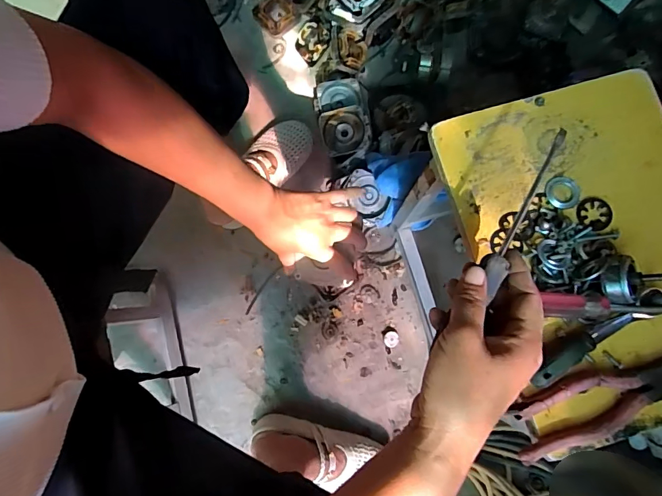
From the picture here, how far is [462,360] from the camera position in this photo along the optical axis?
26.9 cm

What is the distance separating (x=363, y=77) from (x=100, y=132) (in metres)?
0.68

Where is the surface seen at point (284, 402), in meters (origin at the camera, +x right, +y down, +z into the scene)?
(-0.084, 0.282, 0.795)

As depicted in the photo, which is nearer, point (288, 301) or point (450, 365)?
point (450, 365)

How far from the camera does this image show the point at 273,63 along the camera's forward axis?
93.0cm

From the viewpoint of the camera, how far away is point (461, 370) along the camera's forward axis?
0.27 meters

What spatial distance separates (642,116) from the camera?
432mm

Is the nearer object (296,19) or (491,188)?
(491,188)

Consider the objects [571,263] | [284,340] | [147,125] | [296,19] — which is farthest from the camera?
[296,19]

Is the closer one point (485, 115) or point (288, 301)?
point (485, 115)

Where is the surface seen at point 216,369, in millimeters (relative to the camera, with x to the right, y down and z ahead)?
(-209, 224, 798)

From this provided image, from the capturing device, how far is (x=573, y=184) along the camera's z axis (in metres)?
0.43

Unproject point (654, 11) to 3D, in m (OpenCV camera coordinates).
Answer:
(0.688, -0.502, 0.926)

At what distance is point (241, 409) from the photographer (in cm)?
79.7

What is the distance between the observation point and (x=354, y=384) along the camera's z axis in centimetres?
80.9

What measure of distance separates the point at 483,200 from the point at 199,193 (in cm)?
28.1

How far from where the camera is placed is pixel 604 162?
0.43 metres

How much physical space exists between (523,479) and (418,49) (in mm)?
818

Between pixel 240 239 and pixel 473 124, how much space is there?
1.731ft

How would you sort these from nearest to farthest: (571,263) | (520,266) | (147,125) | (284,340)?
1. (520,266)
2. (147,125)
3. (571,263)
4. (284,340)

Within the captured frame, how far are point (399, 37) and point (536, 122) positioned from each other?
1.846ft

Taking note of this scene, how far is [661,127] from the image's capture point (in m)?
0.43

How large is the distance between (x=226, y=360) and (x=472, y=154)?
0.58m
